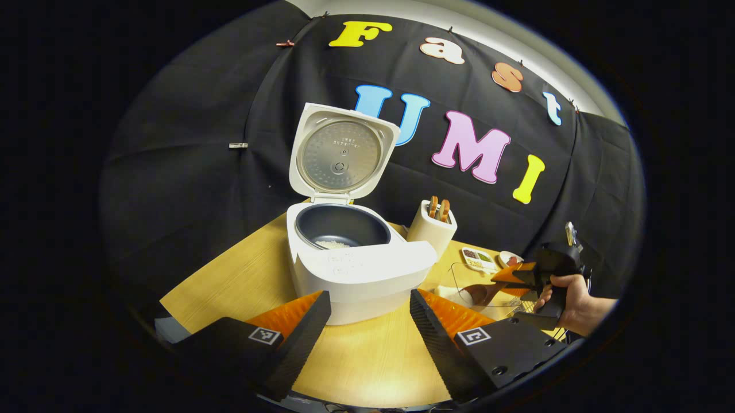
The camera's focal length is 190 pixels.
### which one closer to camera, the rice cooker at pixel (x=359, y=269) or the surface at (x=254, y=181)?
the rice cooker at pixel (x=359, y=269)

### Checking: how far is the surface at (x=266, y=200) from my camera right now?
about 862 mm

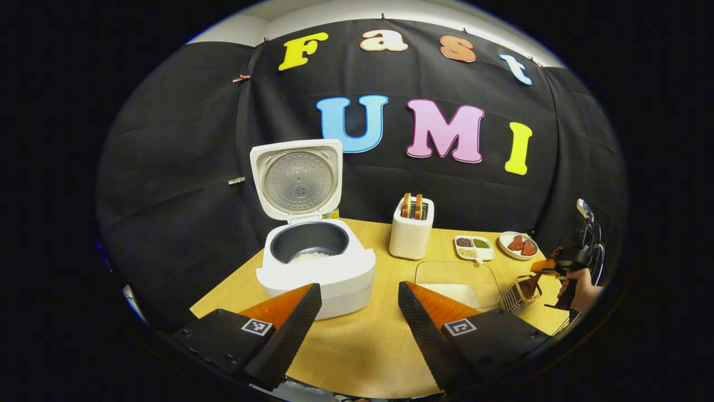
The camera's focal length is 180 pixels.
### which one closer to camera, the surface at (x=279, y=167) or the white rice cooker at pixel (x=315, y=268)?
the white rice cooker at pixel (x=315, y=268)

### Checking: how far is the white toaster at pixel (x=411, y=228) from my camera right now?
about 511 mm

